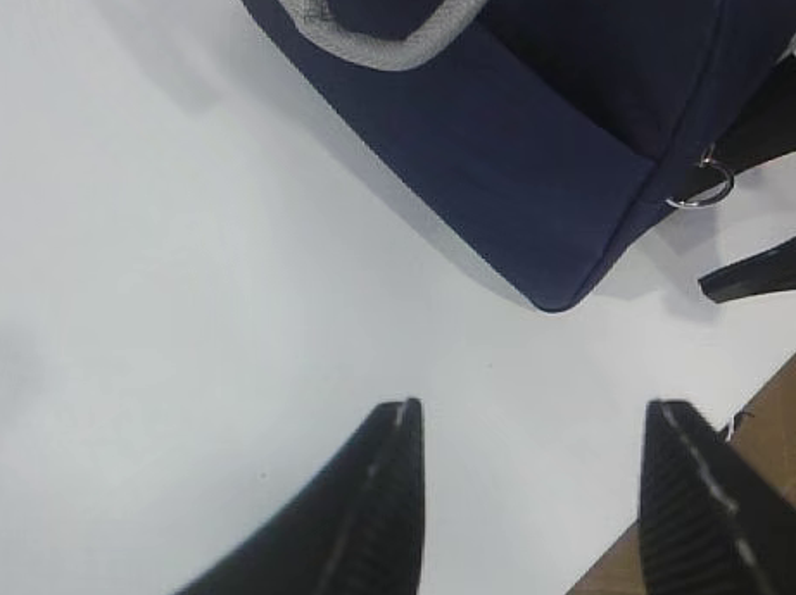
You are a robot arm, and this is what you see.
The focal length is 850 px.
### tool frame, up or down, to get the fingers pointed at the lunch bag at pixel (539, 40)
Up

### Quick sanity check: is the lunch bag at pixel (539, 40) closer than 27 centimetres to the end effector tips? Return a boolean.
True

